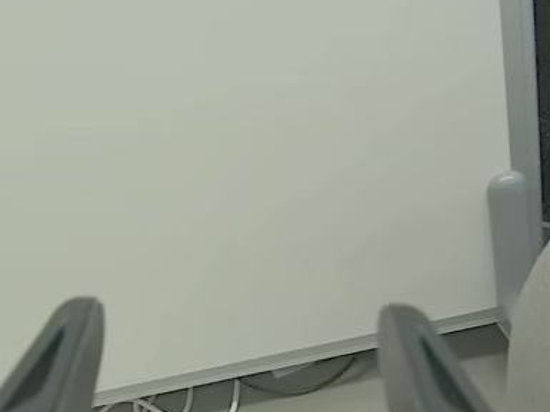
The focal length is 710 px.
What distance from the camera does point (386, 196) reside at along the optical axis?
725mm

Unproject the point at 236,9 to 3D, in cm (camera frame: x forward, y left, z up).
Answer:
(64.6, 3.6, 17.4)

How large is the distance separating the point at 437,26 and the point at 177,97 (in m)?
0.247

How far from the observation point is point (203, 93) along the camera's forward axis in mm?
674

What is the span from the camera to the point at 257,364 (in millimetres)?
801

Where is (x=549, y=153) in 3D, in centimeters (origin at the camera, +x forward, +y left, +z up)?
(73.3, -27.8, 5.2)

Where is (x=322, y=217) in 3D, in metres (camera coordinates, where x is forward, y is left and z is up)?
(0.730, -0.047, -0.013)

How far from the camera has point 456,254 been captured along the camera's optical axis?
0.758 m

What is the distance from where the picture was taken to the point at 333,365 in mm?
878

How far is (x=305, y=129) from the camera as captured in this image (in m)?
0.694

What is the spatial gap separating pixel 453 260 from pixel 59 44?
1.489 ft

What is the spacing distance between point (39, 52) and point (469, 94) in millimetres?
404

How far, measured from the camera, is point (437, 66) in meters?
0.676

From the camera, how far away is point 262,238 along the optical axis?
2.420 ft

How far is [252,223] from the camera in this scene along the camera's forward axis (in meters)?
0.729

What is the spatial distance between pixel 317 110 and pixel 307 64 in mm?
44
